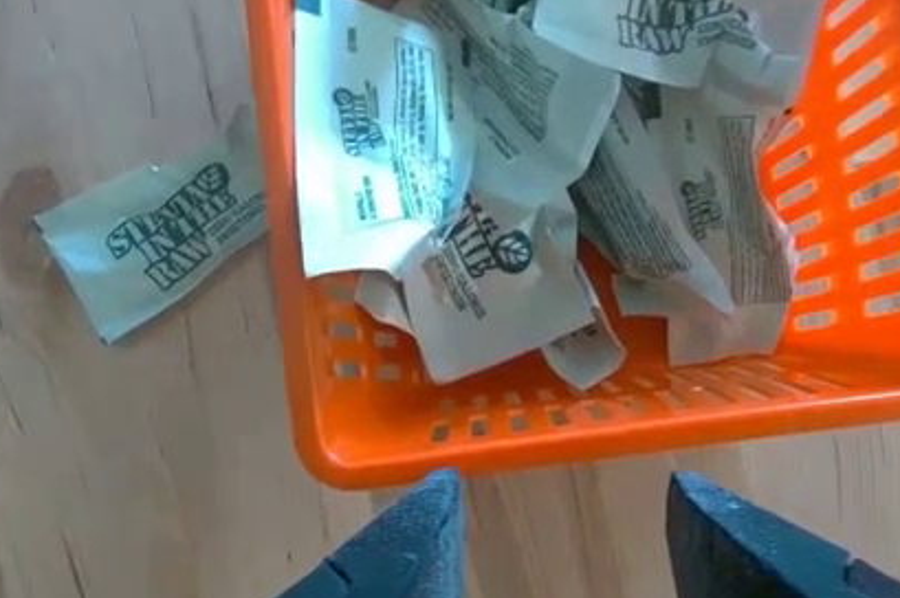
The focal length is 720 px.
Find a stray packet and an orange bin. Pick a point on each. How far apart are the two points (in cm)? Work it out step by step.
Stray packet: at (146, 234), depth ≈ 16.7 cm
Orange bin: at (887, 355), depth ≈ 13.2 cm
Gap in the image plane ≈ 15.8 cm
Depth gap = 16.7 - 13.2 = 3.5 cm
Distance = sqrt(gap in the image plane^2 + depth gap^2) = sqrt(15.8^2 + 3.5^2) = 16.2 cm
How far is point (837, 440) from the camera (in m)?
0.17
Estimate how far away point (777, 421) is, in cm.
11.3
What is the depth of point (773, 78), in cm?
13.8
